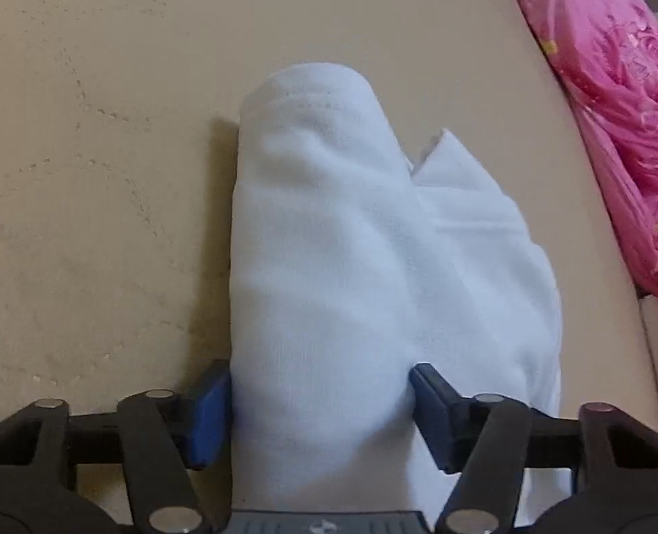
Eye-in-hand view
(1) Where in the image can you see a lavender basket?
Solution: Can't see any lavender basket.
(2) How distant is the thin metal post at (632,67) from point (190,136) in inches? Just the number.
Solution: Not in the image.
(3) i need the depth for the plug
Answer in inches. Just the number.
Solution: Not in frame.
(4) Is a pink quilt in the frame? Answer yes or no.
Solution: Yes.
